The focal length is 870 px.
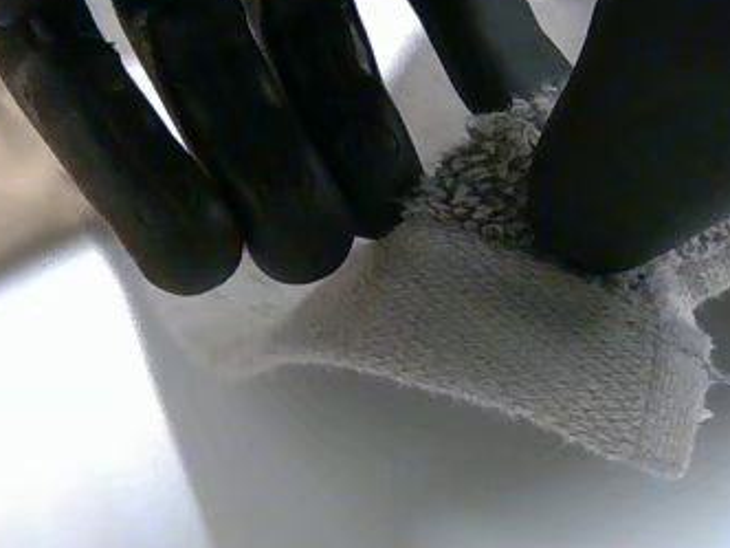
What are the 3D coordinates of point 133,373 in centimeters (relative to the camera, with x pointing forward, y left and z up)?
(30.5, 8.1, -3.5)

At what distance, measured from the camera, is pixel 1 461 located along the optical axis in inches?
10.95

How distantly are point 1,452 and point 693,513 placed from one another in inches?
8.37

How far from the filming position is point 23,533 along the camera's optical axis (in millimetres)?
250

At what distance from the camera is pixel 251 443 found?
10.38 inches

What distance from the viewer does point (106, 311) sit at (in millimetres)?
345

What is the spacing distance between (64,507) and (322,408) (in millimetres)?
81

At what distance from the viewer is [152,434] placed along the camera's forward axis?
10.82 inches

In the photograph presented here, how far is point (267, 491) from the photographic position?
0.809 feet

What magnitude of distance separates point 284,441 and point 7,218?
19.4 cm

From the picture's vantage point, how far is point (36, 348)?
33.0 cm

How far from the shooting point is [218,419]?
0.902ft

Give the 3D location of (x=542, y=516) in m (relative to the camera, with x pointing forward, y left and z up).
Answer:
(0.222, -0.046, -0.063)

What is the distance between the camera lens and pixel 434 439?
0.25 meters

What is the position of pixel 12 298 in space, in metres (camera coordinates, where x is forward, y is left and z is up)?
(0.363, 0.146, -0.010)
